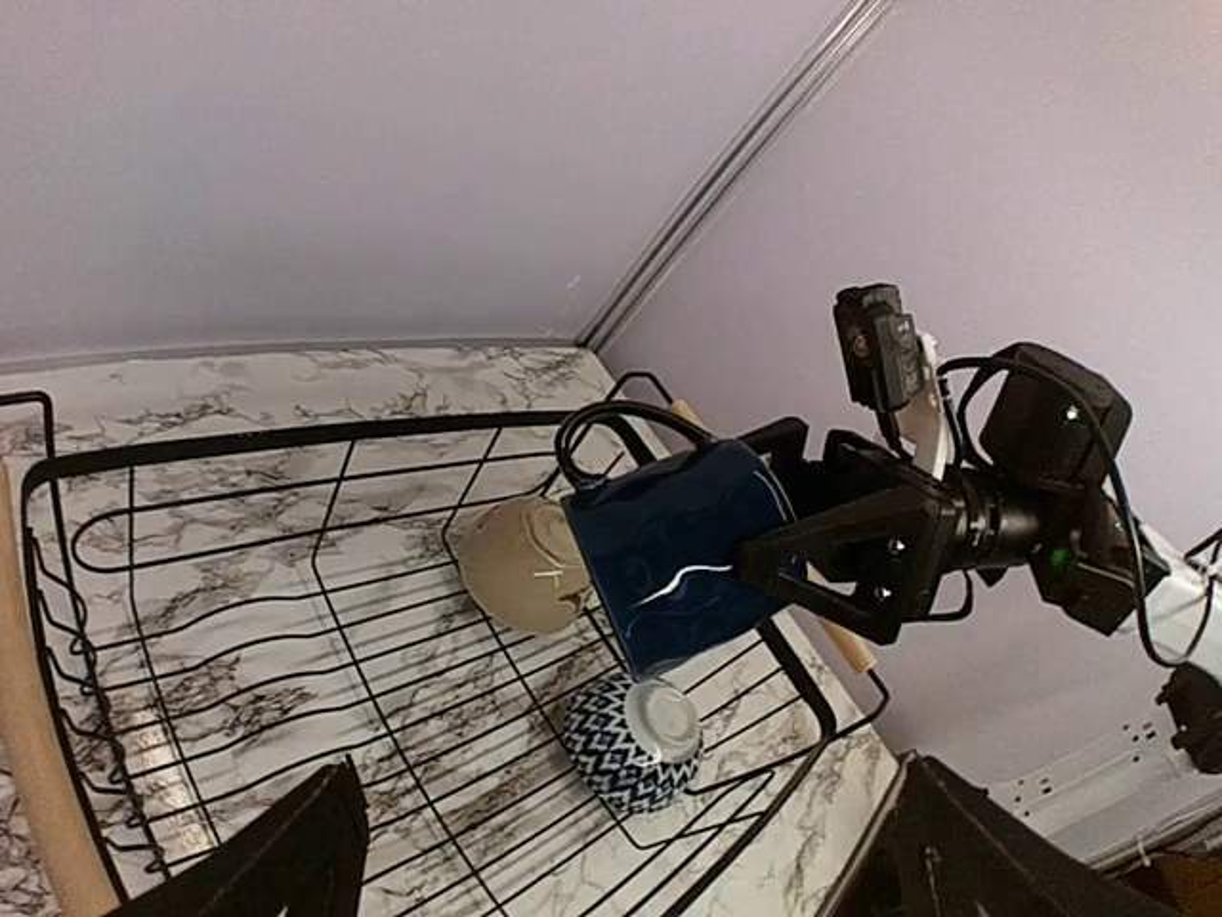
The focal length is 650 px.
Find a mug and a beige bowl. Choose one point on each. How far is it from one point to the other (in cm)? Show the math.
Mug: at (659, 530), depth ≈ 25.4 cm
Beige bowl: at (520, 558), depth ≈ 46.4 cm
Gap in the image plane ≈ 9.8 cm
Depth gap = 46.4 - 25.4 = 21.0 cm
Total distance = √(gap in the image plane² + depth gap²) = √(9.8² + 21.0²) = 23.2 cm
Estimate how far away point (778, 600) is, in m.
0.249
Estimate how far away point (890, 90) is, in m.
0.637
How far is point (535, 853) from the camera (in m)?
0.391
